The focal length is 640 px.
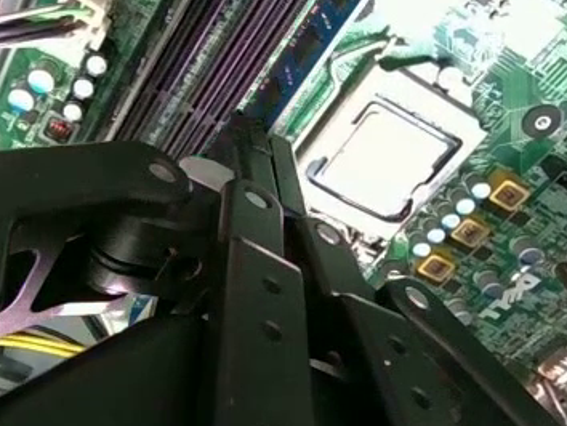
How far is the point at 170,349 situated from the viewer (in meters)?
0.08

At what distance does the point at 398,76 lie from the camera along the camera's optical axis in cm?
19.6

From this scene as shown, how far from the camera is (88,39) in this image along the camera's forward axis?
16.5cm

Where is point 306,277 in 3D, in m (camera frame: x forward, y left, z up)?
(0.116, -0.004, -0.012)

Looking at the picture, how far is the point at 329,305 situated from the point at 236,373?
0.04 metres

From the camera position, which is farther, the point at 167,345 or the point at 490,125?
the point at 490,125

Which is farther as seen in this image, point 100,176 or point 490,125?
point 490,125

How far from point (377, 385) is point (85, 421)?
0.126ft

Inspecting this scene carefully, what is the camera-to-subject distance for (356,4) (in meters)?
0.18

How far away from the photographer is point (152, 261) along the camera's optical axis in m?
0.11

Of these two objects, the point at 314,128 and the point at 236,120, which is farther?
the point at 314,128

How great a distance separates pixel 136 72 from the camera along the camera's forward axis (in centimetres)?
17.9

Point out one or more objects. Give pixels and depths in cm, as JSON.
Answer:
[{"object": "motherboard", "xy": [492, 12], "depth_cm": 19.1}]

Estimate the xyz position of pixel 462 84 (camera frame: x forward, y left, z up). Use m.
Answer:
(0.202, -0.054, 0.040)

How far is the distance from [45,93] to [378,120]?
106 millimetres

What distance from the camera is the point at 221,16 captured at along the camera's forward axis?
181 millimetres

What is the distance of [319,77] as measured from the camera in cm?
19.7

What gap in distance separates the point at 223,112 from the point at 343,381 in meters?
0.12
